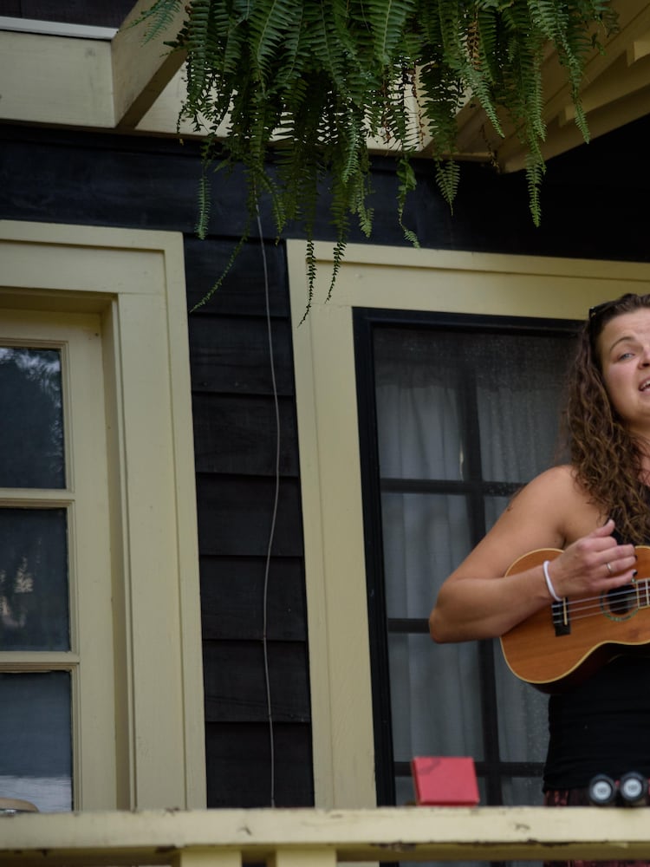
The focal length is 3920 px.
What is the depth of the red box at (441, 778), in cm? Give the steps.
Edges: (413, 781), (477, 781)
Real span ≈ 7.0 cm
Span in the image = 477 - 413 = 64 px
Distance = focal length × real span / span in the image = 3920 × 7.0 / 64 = 428.8 cm
